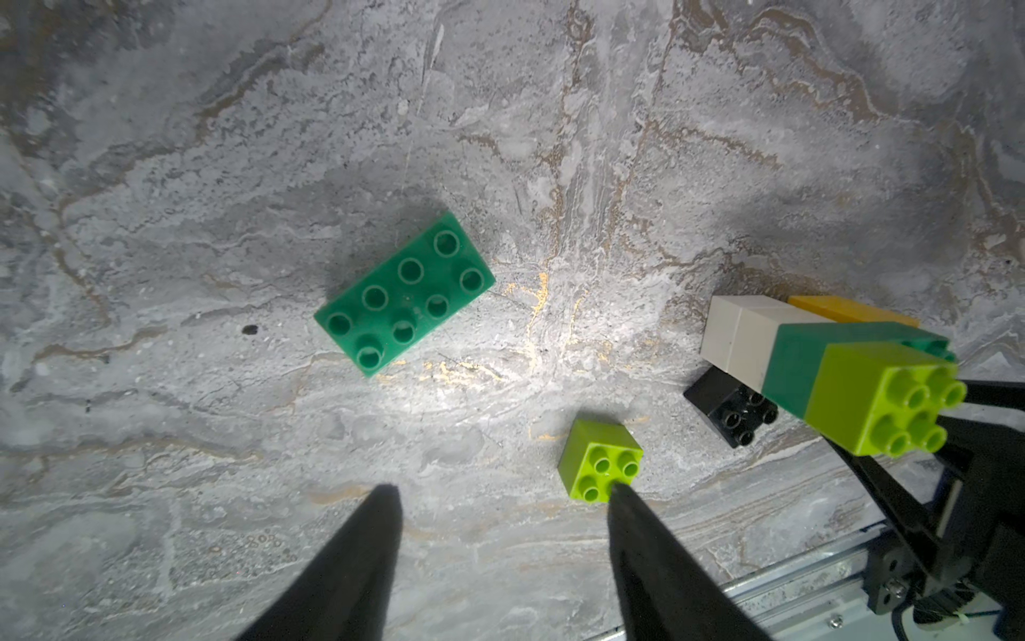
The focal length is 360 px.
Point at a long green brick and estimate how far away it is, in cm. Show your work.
Location: (405, 293)
Edges: (339, 347), (474, 246)
Span in the image = √((474 - 339)² + (347 - 246)²) = 169 px
Actual span ≈ 6.3 cm
Depth = focal length · actual span / span in the image = 360 · 6.3 / 169 = 13.4 cm
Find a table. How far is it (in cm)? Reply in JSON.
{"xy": [498, 139], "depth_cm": 14.5}
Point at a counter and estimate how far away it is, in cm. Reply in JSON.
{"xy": [221, 167], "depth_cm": 13.0}
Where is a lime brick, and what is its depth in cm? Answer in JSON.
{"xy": [602, 460], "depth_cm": 17.4}
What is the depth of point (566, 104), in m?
0.15
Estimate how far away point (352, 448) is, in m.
0.17
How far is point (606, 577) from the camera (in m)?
0.23
